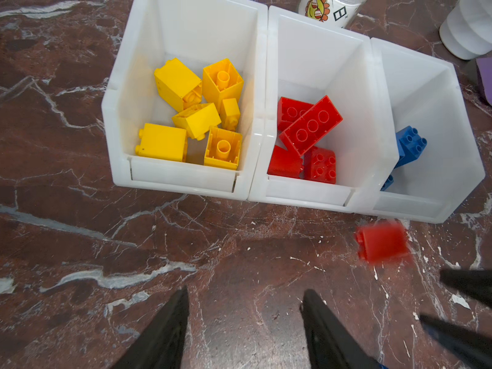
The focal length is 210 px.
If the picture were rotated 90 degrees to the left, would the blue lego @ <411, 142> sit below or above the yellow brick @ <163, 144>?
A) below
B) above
B)

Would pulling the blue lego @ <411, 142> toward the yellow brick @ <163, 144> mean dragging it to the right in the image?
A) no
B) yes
A)

